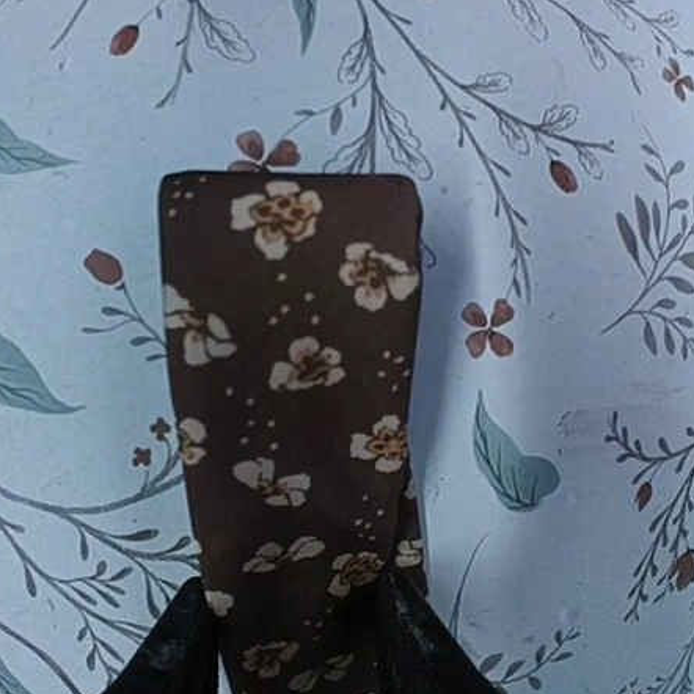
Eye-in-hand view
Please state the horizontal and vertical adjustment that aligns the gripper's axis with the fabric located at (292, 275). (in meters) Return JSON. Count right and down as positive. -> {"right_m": -0.001, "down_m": -0.062}
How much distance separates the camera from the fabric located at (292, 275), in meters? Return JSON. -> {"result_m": 0.070}
